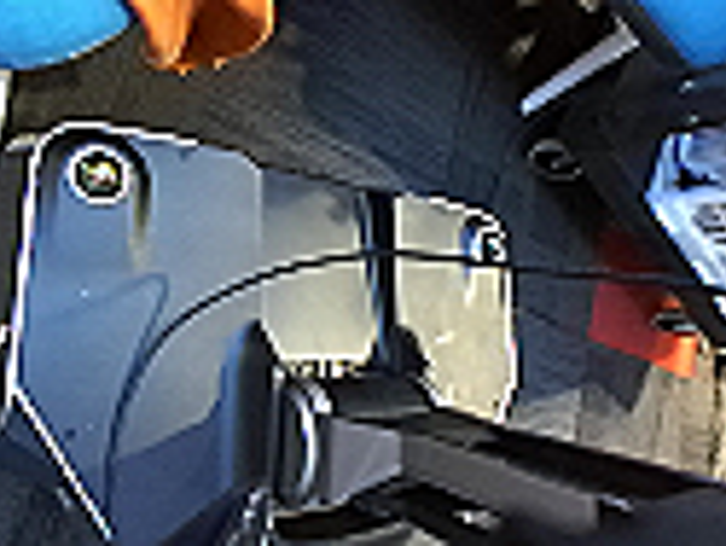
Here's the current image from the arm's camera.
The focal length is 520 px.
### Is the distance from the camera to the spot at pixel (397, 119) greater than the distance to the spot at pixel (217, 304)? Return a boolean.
True

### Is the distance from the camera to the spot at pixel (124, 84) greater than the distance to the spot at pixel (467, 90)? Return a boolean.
False

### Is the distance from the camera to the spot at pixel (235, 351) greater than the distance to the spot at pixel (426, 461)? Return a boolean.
True

